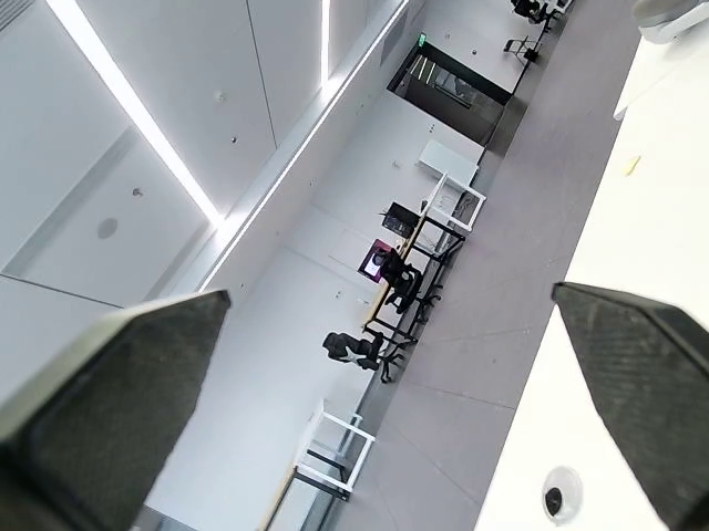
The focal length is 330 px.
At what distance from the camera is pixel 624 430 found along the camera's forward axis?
0.072 metres

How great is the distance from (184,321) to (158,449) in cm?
2.6

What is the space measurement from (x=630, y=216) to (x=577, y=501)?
39.5cm

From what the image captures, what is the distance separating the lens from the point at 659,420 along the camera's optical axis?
0.062 metres

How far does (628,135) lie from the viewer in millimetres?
614

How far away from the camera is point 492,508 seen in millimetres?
441

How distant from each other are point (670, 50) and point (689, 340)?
0.875 m

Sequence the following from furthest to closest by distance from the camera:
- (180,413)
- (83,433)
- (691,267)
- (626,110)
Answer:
(626,110) > (691,267) > (180,413) > (83,433)

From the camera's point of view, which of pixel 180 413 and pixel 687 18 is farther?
pixel 687 18

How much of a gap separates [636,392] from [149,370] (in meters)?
0.095

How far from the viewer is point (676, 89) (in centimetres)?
53.7

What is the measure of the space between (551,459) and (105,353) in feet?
1.535

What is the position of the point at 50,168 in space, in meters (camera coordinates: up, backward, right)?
(0.624, -1.826, -1.781)

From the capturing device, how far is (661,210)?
44.1cm

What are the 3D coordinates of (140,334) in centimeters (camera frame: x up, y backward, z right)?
(-0.9, -6.0, -4.2)

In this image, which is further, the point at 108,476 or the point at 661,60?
the point at 661,60

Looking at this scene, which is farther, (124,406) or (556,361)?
(556,361)

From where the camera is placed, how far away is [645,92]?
62.8 centimetres

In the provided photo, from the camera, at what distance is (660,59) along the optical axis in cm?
63.5

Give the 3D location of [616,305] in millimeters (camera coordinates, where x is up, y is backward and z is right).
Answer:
(-5, -70, 51)

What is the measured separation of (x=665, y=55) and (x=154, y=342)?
934 millimetres

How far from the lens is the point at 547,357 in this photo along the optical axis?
493mm

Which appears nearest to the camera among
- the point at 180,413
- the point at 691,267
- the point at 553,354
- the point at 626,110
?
the point at 180,413
